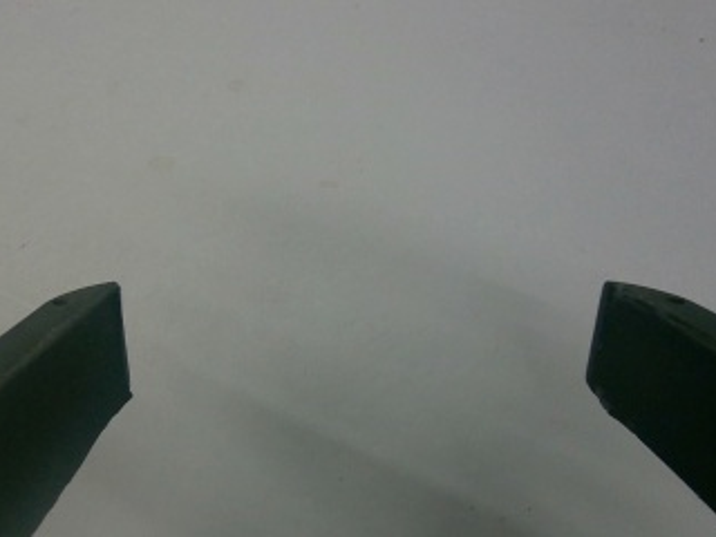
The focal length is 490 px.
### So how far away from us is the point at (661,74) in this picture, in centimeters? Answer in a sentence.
The camera sees the point at (661,74) at a depth of 19.4 centimeters.

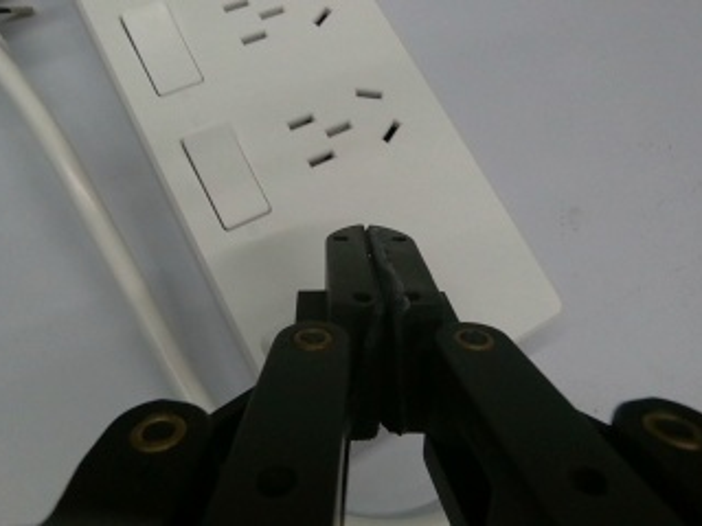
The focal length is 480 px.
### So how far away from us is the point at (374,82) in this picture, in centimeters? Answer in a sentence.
The camera sees the point at (374,82) at a depth of 14.6 centimeters.

